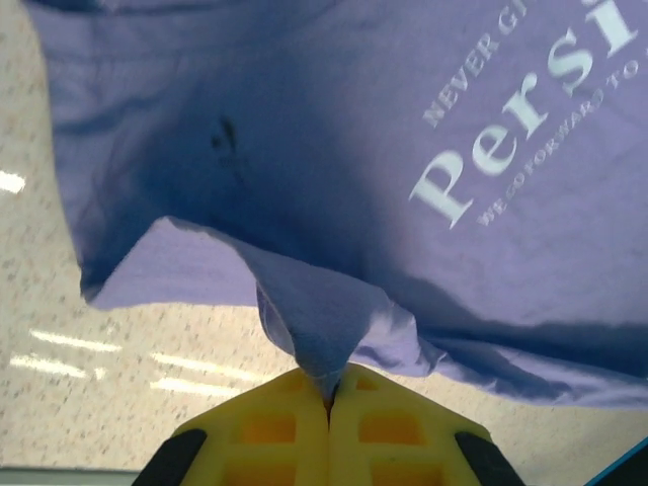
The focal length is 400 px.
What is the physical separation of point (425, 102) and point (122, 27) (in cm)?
14.6

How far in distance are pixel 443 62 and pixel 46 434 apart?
33.9cm

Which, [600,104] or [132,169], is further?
[600,104]

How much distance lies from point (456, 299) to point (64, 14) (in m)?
0.282

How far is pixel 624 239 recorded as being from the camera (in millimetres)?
323

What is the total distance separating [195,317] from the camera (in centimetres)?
24.5

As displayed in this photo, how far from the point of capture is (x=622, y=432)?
1.846 ft

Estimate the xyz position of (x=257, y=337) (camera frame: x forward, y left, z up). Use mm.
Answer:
(268, 45, -65)

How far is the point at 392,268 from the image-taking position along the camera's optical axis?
10.44 inches

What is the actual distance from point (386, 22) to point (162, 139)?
11.8 cm

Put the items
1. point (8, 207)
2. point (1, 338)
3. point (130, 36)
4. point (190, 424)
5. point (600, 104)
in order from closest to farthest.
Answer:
1. point (190, 424)
2. point (130, 36)
3. point (8, 207)
4. point (1, 338)
5. point (600, 104)

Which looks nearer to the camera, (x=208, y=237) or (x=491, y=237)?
(x=208, y=237)

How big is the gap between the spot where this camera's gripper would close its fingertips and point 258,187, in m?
0.137

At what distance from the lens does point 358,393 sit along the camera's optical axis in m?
0.075

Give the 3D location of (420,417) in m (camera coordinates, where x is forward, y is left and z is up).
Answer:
(0.068, -0.017, -0.030)

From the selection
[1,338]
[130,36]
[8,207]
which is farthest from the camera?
[1,338]

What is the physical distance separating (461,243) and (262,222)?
14.0 centimetres

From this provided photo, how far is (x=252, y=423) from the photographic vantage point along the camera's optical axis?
0.229 ft

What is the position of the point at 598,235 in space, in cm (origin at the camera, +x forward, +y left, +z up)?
(31.0, -21.9, 0.6)

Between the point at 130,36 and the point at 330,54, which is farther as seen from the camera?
the point at 330,54

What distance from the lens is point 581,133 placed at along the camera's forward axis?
0.251 metres

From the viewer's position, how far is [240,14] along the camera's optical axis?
165 millimetres

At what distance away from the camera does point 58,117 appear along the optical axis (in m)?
0.168

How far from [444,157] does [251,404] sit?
0.651ft

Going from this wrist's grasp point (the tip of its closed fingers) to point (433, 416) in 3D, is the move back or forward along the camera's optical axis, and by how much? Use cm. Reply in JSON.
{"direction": "back", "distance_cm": 2.6}

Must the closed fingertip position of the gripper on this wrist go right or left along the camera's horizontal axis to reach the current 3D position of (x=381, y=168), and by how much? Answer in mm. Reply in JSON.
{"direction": "right", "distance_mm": 31}

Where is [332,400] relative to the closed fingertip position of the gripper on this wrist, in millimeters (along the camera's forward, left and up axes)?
(-21, 0, 5)
